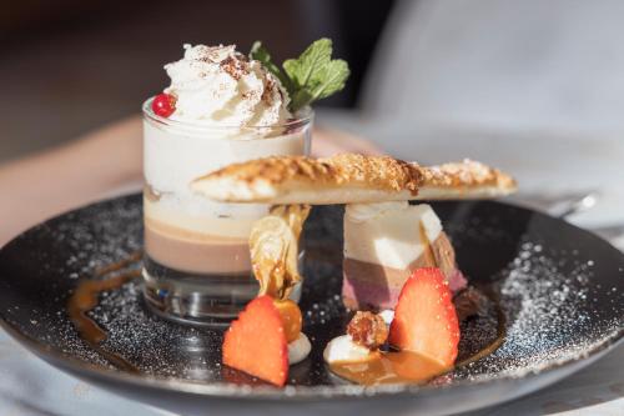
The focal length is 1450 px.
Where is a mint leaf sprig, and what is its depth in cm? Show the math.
Location: (307, 73)
Edges: (250, 56), (346, 79)
Apparent size = sqrt((346 - 250)**2 + (79 - 56)**2) = 99 px
True size ~ 3.8 cm
Depth = focal length * true size / apparent size = 1450 * 3.8 / 99 = 55.7 cm
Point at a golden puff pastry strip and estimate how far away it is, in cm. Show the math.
Location: (351, 181)
Edges: (191, 184), (513, 181)
Apparent size = sqrt((513 - 191)**2 + (184 - 181)**2) = 322 px
True size ~ 11.1 cm
Depth = focal length * true size / apparent size = 1450 * 11.1 / 322 = 50.0 cm
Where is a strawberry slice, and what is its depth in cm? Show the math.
Location: (426, 317)
Edges: (419, 269), (432, 359)
Apparent size = sqrt((432 - 419)**2 + (359 - 269)**2) = 91 px
True size ~ 3.1 cm
Depth = focal length * true size / apparent size = 1450 * 3.1 / 91 = 49.4 cm
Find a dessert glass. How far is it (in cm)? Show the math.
Location: (202, 224)
Edges: (182, 319), (222, 126)
Apparent size = sqrt((222 - 182)**2 + (319 - 126)**2) = 197 px
True size ~ 7.4 cm
Depth = focal length * true size / apparent size = 1450 * 7.4 / 197 = 54.5 cm
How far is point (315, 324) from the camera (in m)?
0.541
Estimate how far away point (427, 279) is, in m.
0.500
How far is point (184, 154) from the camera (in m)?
0.528
